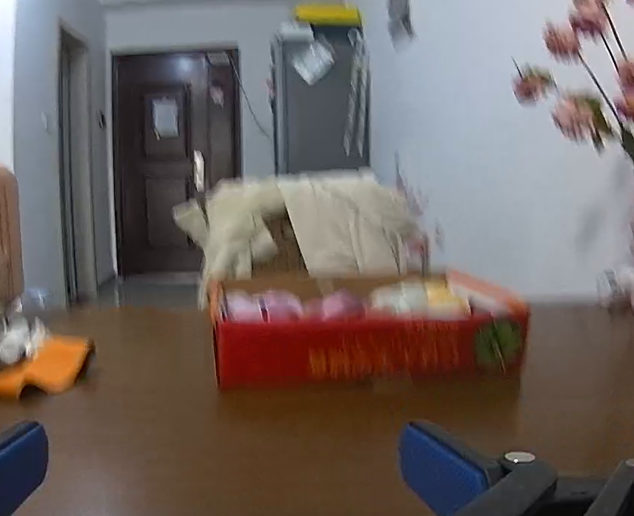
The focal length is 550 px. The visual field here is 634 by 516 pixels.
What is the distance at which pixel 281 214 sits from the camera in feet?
4.53

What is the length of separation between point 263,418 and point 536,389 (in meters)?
0.28

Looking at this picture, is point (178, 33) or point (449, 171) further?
point (178, 33)

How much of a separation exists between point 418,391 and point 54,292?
10.789 feet

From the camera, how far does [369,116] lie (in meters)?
3.25

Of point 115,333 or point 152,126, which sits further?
point 152,126

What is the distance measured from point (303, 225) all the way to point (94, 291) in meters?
3.38

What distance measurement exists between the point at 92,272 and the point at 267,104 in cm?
211.9

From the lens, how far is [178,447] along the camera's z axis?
389 mm

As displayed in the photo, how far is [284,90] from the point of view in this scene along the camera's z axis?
3.19m

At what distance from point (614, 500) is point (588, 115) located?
0.87 m

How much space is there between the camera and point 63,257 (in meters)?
3.55

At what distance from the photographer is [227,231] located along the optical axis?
4.397ft

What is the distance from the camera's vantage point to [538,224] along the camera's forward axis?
4.579 feet

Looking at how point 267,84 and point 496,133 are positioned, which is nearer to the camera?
point 496,133

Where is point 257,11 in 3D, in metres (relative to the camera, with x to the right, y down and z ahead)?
(-0.474, -2.244, 4.669)

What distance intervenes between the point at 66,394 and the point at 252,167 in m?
4.55

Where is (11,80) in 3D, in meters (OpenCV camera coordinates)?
(-1.583, -0.978, 2.511)

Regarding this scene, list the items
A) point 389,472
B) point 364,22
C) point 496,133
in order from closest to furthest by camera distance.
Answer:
point 389,472, point 496,133, point 364,22

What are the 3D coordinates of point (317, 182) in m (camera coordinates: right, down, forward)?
(0.003, -0.192, 1.399)

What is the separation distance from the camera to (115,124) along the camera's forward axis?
4.70m

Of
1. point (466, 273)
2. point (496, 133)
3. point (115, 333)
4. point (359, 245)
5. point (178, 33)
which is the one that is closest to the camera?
point (115, 333)

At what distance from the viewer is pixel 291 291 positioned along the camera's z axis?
73.1 cm
